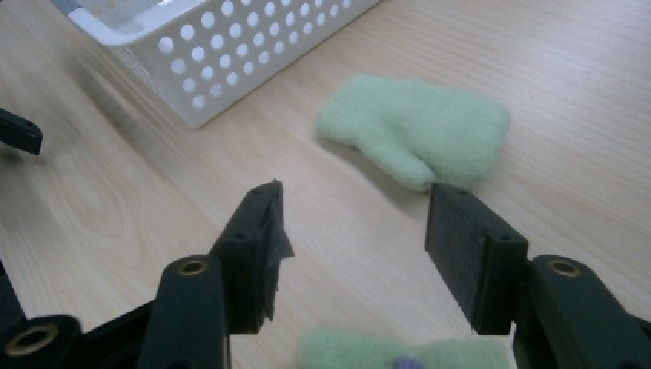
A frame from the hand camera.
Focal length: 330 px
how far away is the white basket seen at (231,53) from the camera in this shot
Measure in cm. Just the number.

23

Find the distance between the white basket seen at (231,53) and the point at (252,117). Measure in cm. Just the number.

5

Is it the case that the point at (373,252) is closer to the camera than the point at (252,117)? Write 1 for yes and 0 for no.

1

